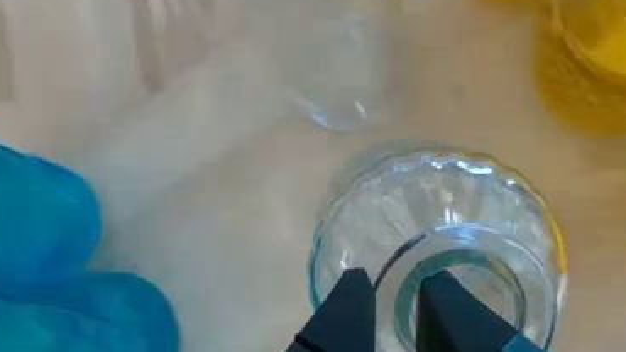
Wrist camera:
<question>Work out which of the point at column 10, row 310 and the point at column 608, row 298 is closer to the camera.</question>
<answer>The point at column 10, row 310</answer>
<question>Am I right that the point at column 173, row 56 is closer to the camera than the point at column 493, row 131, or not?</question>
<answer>No</answer>
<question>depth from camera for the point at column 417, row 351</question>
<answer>~3.4 inches</answer>
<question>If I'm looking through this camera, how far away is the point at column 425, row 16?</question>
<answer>~9.5 inches</answer>
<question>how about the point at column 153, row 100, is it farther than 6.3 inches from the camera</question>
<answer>Yes</answer>
